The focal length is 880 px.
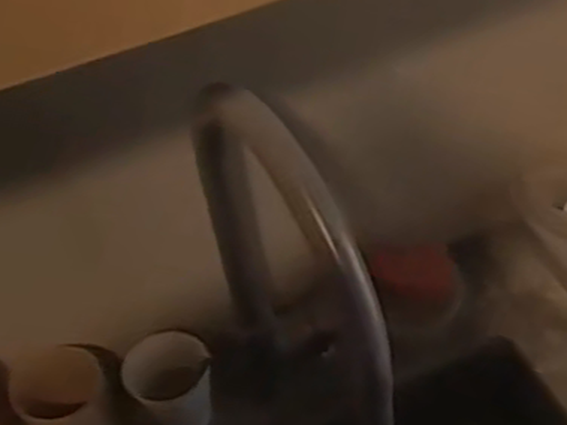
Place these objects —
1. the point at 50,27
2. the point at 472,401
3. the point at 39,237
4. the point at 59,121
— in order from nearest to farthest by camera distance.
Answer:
the point at 50,27 → the point at 59,121 → the point at 39,237 → the point at 472,401

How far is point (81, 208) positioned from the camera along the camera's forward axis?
31.68 inches

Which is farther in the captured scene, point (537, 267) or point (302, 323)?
point (537, 267)

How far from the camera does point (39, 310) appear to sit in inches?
34.80

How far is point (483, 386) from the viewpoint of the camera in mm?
899

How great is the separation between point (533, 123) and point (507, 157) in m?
0.049

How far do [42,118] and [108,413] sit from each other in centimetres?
29.4

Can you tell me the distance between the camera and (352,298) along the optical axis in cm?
48.2

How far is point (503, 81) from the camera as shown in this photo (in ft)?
3.113

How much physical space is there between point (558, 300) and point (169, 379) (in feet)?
1.363

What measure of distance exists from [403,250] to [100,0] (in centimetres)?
63.1

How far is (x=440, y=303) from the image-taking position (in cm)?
88.7

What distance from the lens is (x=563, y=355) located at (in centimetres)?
82.7

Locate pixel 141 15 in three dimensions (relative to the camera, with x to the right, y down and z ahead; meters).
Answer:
(-0.043, -0.060, 0.278)

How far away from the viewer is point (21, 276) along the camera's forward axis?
2.743 feet

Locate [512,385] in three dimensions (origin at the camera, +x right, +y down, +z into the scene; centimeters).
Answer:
(24.2, 18.3, 90.1)

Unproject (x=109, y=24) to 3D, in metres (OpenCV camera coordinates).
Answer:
(-0.052, -0.056, 0.274)

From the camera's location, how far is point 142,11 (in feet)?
0.907

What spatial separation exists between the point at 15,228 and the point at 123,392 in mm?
175

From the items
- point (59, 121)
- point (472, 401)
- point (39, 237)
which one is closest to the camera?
point (59, 121)

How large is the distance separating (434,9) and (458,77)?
9.7cm

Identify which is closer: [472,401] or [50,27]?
[50,27]

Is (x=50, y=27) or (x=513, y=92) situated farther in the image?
(x=513, y=92)
